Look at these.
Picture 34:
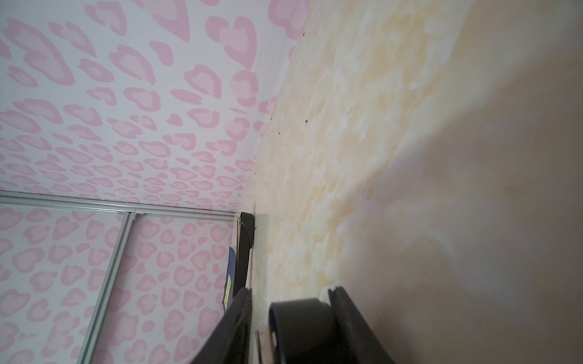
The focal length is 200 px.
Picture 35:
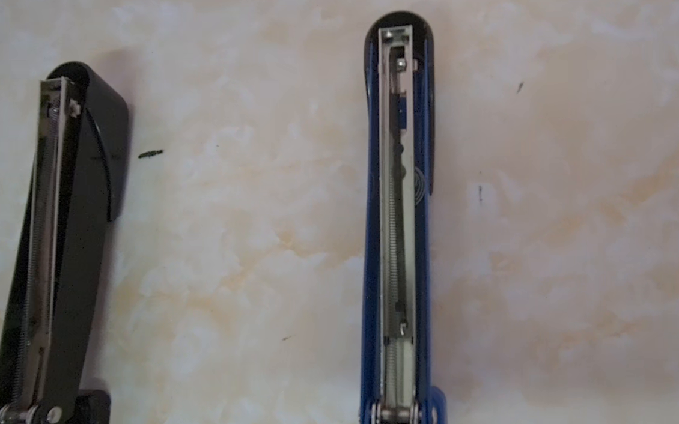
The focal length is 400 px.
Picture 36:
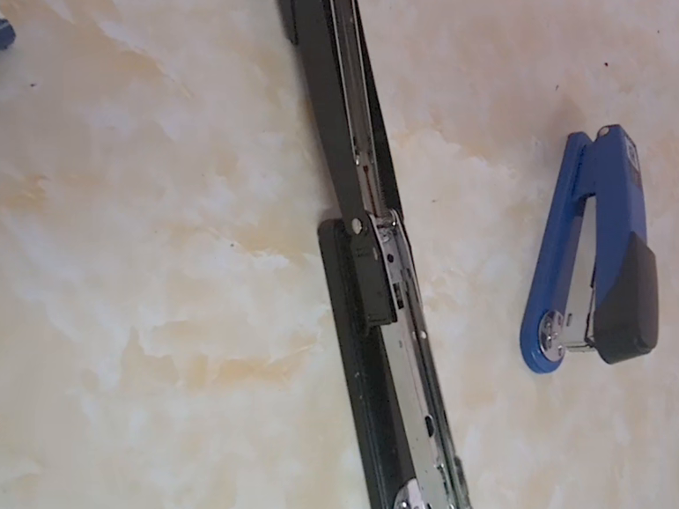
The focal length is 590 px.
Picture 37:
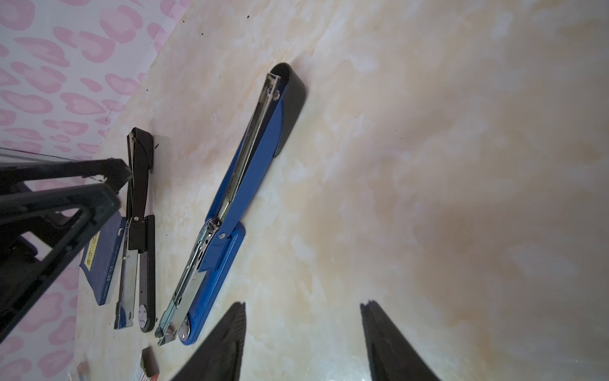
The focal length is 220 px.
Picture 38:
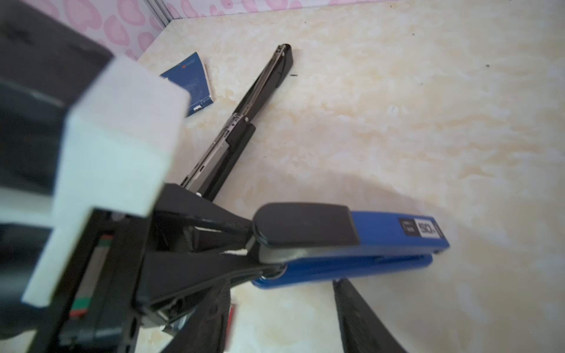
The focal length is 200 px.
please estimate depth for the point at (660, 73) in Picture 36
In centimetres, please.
around 48.5 centimetres

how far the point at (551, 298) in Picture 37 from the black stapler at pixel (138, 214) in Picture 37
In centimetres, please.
around 42.2 centimetres

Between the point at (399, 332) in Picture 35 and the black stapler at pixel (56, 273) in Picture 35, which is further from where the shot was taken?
the black stapler at pixel (56, 273) in Picture 35

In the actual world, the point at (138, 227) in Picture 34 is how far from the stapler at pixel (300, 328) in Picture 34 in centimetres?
around 95.0 centimetres

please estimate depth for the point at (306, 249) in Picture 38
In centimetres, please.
around 10.7 centimetres

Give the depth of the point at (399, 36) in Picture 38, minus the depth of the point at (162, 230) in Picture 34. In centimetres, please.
-53.9 centimetres

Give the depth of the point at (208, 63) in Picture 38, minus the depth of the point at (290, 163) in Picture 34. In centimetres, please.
18.3 centimetres

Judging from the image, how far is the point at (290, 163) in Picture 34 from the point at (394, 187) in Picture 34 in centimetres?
around 15.3 centimetres

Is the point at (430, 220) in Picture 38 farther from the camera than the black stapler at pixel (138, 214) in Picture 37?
no

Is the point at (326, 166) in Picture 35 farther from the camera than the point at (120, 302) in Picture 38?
yes

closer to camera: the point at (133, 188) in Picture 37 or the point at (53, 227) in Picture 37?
the point at (53, 227) in Picture 37

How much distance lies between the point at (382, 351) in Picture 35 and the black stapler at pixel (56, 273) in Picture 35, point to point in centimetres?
around 14.0 centimetres

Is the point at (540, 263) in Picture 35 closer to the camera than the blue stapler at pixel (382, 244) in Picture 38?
no

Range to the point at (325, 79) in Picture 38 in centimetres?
around 29.7 centimetres

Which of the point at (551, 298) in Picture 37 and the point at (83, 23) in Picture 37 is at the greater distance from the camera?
the point at (83, 23) in Picture 37

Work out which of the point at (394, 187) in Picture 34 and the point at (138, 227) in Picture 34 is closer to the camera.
the point at (394, 187) in Picture 34

